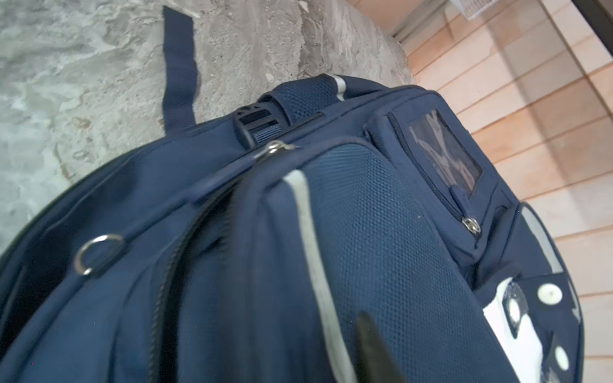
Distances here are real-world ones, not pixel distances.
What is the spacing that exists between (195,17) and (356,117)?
0.611 ft

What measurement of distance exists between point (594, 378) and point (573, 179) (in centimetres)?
25.3

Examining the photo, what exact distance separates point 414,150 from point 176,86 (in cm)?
19.1

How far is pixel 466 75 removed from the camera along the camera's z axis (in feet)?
1.766

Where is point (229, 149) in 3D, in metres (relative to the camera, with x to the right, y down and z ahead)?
(-0.049, -0.026, 0.182)

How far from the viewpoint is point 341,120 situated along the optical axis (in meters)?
0.192

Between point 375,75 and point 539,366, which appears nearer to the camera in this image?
point 539,366

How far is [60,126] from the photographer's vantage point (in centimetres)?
16.8

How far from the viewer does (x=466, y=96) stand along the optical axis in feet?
1.755

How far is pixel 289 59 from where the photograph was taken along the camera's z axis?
1.078 ft

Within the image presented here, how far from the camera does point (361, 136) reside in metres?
0.190

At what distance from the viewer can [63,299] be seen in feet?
0.303

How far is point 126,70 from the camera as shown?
8.00 inches

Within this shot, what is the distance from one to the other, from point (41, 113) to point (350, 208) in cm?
18.3

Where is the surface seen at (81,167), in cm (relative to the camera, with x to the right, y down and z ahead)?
(-13.1, -1.4, 16.9)

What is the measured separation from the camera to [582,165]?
40.0 cm

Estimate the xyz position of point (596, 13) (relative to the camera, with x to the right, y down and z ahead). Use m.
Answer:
(0.349, -0.200, 0.305)

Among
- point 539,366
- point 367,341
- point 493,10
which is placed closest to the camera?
point 367,341

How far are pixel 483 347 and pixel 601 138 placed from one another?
0.443 m

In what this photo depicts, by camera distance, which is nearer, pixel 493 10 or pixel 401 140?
pixel 401 140

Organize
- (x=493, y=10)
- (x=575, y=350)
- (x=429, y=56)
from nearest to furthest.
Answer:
(x=575, y=350), (x=493, y=10), (x=429, y=56)

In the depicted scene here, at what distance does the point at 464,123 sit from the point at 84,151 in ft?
1.917

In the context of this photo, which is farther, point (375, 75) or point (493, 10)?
point (493, 10)
